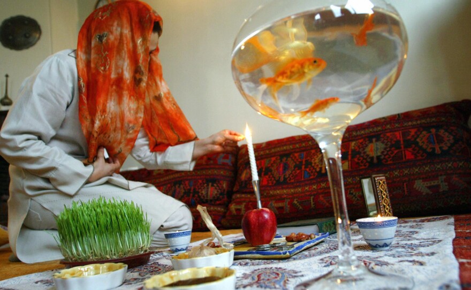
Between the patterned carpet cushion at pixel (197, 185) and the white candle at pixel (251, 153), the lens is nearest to the white candle.
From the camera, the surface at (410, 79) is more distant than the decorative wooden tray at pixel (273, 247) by 1.12 meters.
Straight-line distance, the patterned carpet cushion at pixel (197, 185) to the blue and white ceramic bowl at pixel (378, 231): 1.49 meters.
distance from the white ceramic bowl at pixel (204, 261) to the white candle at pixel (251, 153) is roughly 0.38 meters
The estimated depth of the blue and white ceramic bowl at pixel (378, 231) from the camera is 1.19 meters.
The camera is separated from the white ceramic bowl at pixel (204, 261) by 1.06 meters.
